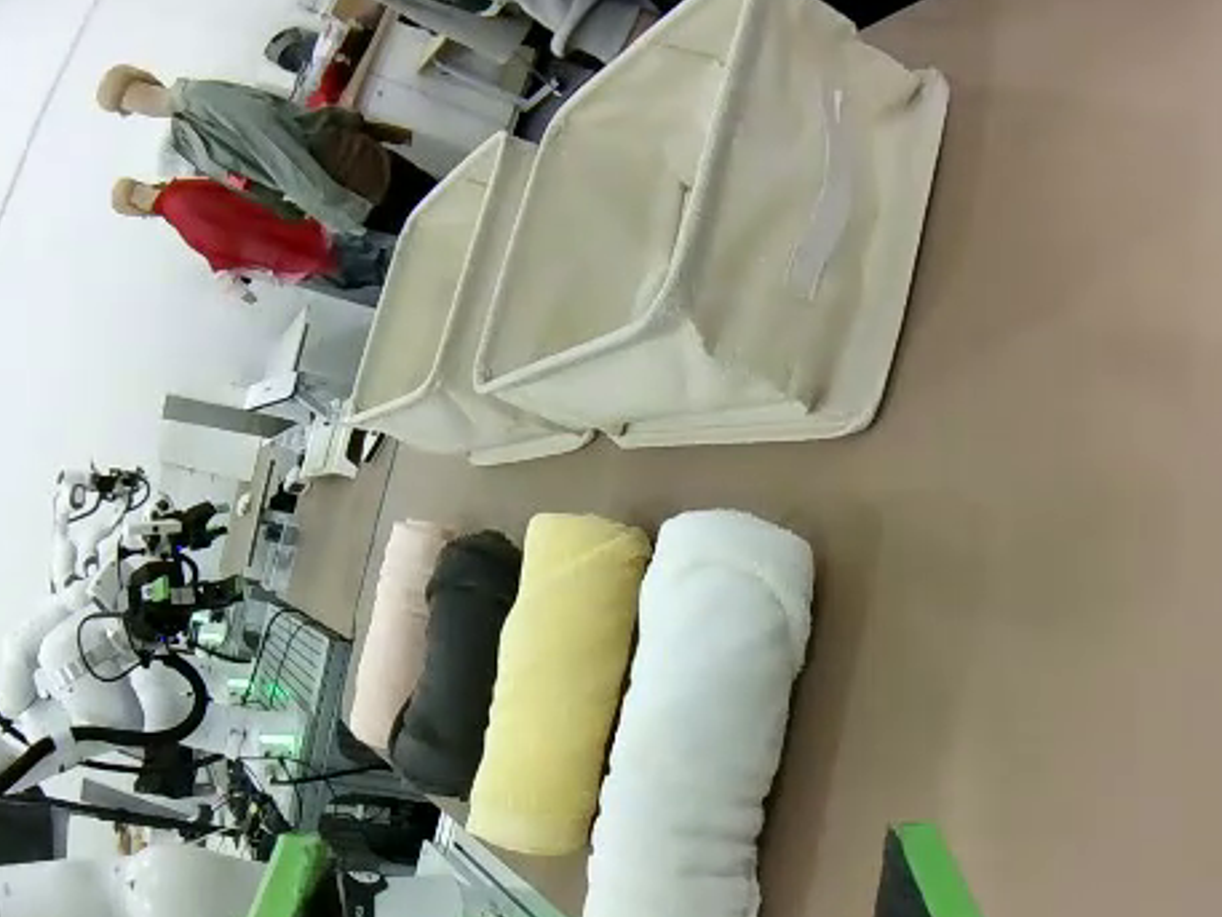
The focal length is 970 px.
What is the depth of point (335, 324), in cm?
420.3
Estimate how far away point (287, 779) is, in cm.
201.3
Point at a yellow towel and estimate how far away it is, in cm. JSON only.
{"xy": [562, 661], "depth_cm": 57.6}
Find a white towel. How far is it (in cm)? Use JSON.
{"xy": [728, 584], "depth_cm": 42.7}
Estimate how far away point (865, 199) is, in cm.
44.8
